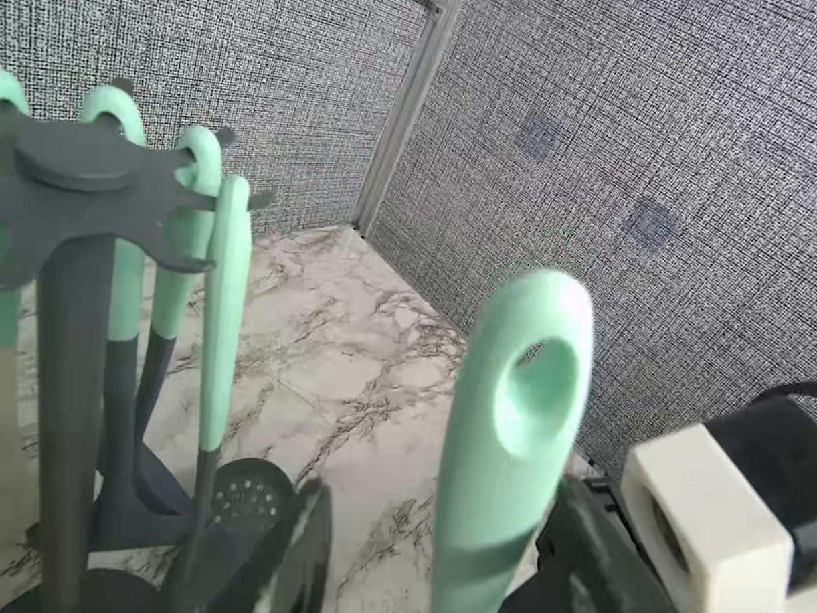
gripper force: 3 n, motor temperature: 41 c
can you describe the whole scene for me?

several utensils with mint green handles and dark grey ends hang from a dark grey rack on the left, and another mint green handle with a hole in it sticks up close to the camera. they're over a white surface with dark marble-like veins, with grey woven-looking panels meeting in a corner behind. a white and black blocky object sits at the lower right.

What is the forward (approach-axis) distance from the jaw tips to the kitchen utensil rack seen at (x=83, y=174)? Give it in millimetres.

49 millimetres

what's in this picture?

a wrist camera view of mint green and dark grey kitchen utensils, some hanging on a dark grey rack, on a marble-patterned surface with grey textured panels behind.

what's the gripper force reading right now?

3 n

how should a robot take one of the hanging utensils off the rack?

grip it firmly by the handle and ease it off its hook without bumping the ones beside it.

